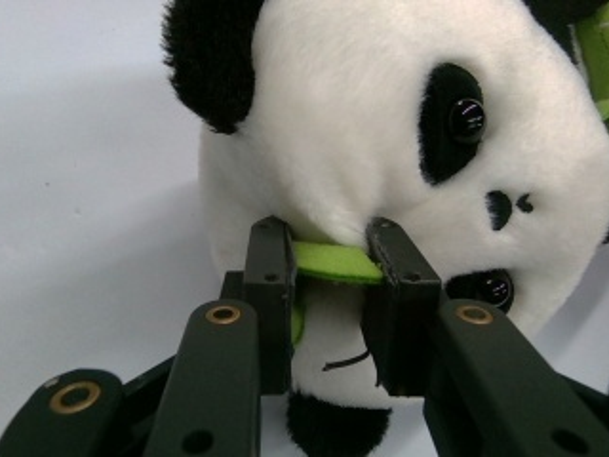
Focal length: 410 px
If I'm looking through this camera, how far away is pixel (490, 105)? 96 mm
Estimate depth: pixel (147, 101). 188 mm
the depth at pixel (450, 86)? 95 mm
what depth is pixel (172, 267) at 155 mm
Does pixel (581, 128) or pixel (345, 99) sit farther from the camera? pixel (581, 128)
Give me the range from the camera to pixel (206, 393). 54 mm
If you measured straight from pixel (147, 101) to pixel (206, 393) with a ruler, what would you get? 168 mm
